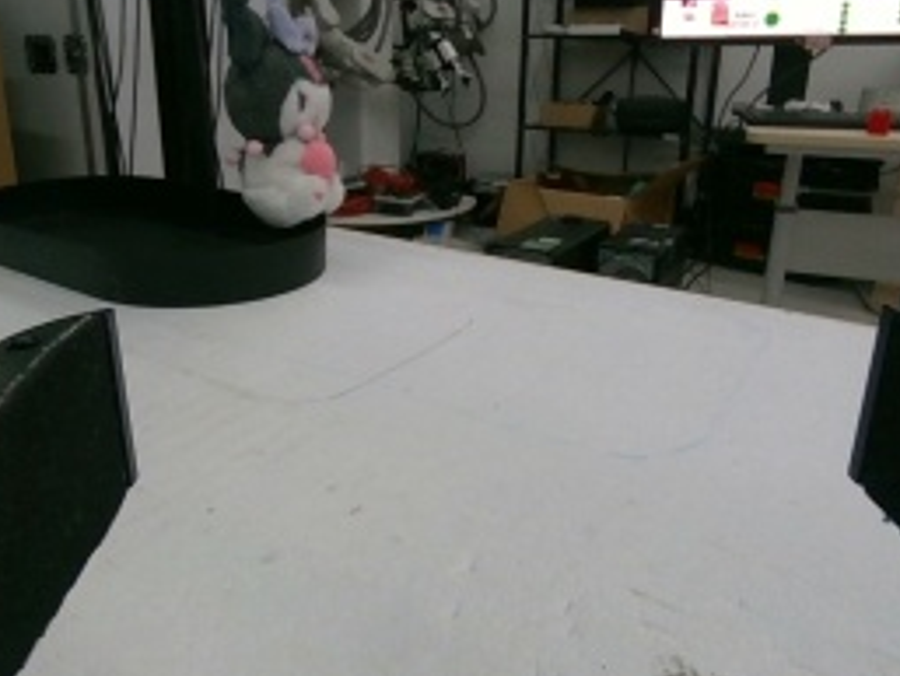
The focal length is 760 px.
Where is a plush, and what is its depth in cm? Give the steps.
Location: (278, 92)
Endpoints: (269, 24), (293, 223)
Size in the image = √((293 − 269)² + (223 − 24)²) = 200 px
Real size ≈ 11.9 cm
Distance from the camera = focal length × real size / size in the image = 760 × 11.9 / 200 = 45.2 cm
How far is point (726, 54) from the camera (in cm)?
294.0
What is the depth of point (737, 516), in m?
0.230
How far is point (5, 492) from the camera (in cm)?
7.0
